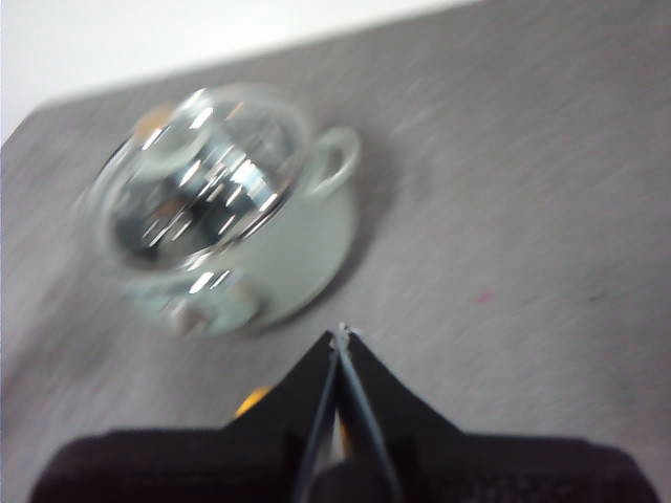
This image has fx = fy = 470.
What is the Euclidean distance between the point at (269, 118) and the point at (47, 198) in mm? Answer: 540 millimetres
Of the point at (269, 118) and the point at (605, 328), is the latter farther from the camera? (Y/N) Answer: N
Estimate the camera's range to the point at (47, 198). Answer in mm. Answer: 782 millimetres
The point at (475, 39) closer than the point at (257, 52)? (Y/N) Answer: Y
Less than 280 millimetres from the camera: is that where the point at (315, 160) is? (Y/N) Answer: N
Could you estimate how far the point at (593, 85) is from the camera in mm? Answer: 512 millimetres
